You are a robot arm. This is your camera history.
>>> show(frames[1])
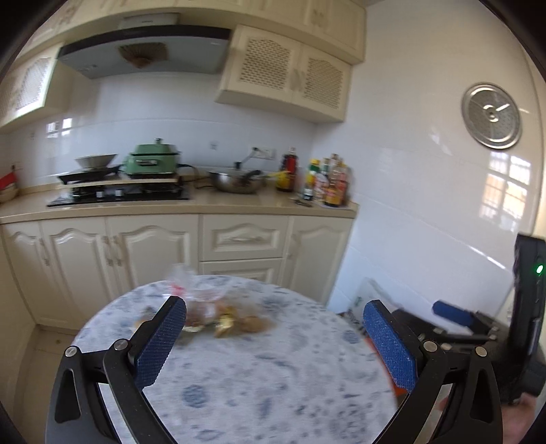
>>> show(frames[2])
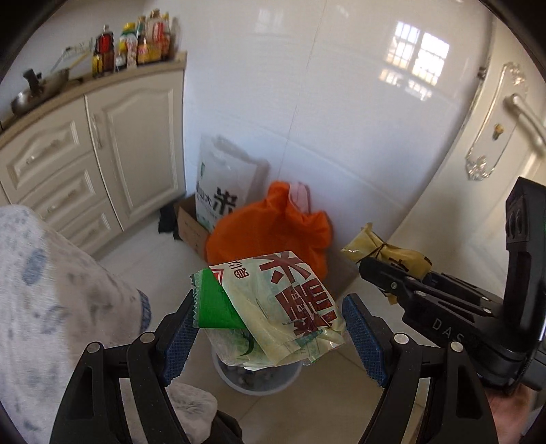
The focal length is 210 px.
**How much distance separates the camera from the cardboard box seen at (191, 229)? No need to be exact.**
The cardboard box seen at (191, 229) is at a depth of 85 centimetres.

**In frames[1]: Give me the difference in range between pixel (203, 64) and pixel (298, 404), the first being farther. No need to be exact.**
Measured from the camera, pixel (203, 64) sits behind pixel (298, 404) by 62 centimetres.

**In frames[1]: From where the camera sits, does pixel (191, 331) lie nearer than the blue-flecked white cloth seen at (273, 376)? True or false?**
false

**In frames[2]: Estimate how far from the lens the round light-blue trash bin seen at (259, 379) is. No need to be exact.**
From the look of it, the round light-blue trash bin seen at (259, 379) is 63 centimetres from the camera.

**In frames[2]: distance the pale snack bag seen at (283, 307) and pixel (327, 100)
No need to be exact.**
The Euclidean distance from the pale snack bag seen at (283, 307) to pixel (327, 100) measures 50 centimetres.

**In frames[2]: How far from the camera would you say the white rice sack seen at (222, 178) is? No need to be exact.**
Relative to the camera, the white rice sack seen at (222, 178) sits at a depth of 64 centimetres.

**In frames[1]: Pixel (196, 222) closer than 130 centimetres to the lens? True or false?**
true

